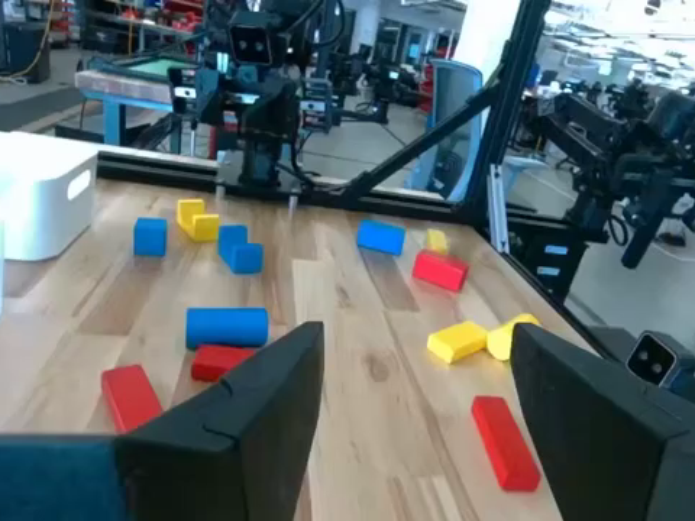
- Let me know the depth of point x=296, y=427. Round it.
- 0.08 meters
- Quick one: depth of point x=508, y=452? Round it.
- 0.31 meters
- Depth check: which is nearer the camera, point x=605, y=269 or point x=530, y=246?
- Point x=530, y=246
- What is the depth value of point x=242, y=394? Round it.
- 0.07 meters
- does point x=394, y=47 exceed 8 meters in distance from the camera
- No
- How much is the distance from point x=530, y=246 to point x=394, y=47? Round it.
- 3.35 meters
